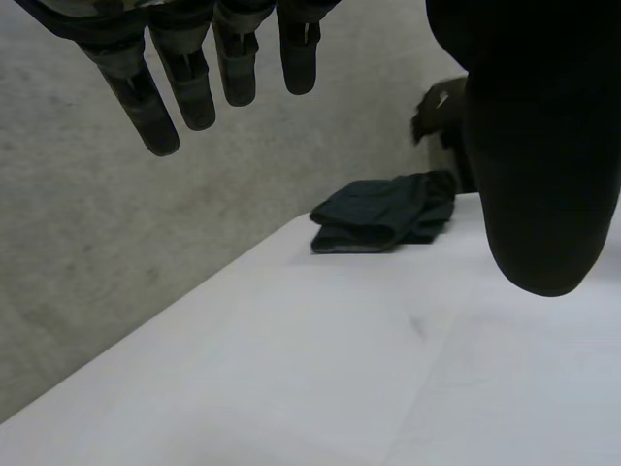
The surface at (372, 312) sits 478 millimeters from the camera.
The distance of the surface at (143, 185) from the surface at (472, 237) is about 581 millimeters.
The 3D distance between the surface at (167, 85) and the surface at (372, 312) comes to 595 millimeters.
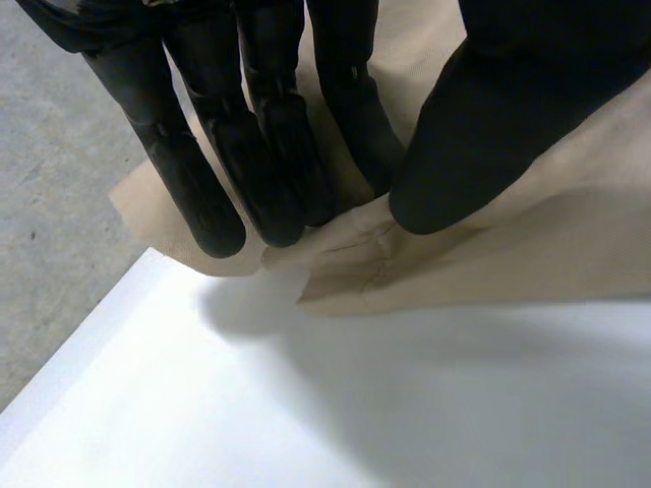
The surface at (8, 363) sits 428 millimeters from the camera.
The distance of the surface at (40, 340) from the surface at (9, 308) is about 46 millimeters.
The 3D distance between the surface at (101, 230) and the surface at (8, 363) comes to 170 millimeters.
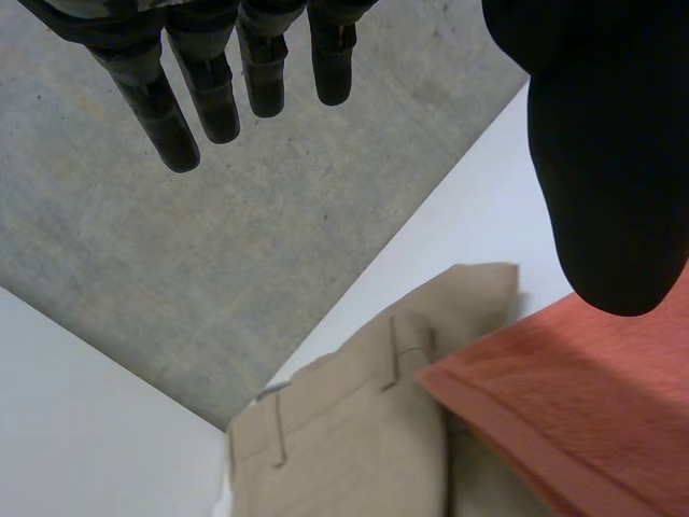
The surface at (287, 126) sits 600 millimeters from the camera.
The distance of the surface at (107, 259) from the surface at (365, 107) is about 427 millimeters.
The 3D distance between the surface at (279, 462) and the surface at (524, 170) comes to 363 millimeters.
